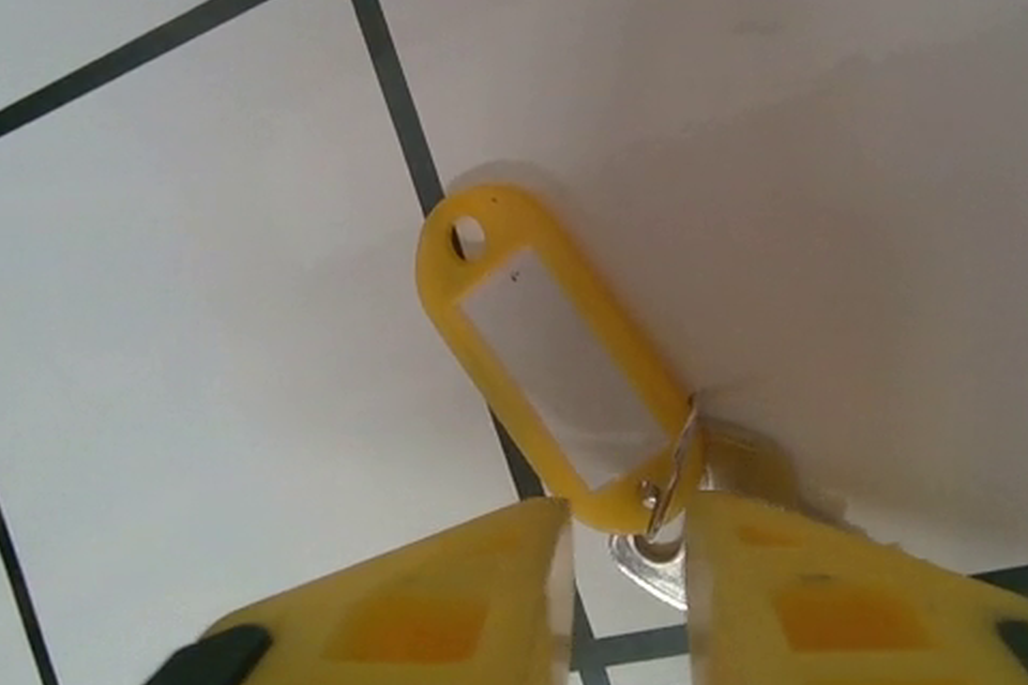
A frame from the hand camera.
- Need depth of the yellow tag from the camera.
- about 4.3 in
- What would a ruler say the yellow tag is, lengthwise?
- about 1.7 in
